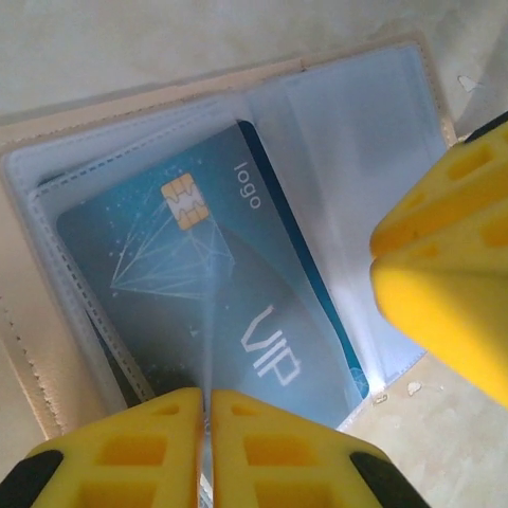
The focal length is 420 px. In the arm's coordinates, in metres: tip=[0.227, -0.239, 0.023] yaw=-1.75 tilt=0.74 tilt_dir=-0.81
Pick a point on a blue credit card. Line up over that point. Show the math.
Blue credit card: pixel (191, 253)
Going straight down, the gripper lands at: (183, 399)
Error right in the image ≈ -0.003 m
Error up in the image ≈ 0.035 m
Image right, in the arm's axes = (cos(yaw), sin(yaw)) = (cos(-1.75), sin(-1.75)) = (-0.178, -0.984)
Image up, in the arm's axes = (-sin(yaw), cos(yaw)) = (0.984, -0.178)
Move = error right · image right + error up · image up = -0.003 · (-0.178, -0.984) + 0.035 · (0.984, -0.178) = (0.035, -0.003) m
Goal = tip + move = (0.227, -0.239) + (0.035, -0.003) = (0.262, -0.242) m
Length of the move = √(0.035² + (-0.003)²) = 0.035 m
Already lined up (within 0.02 m)? 0.035 ≥ 0.02, so no
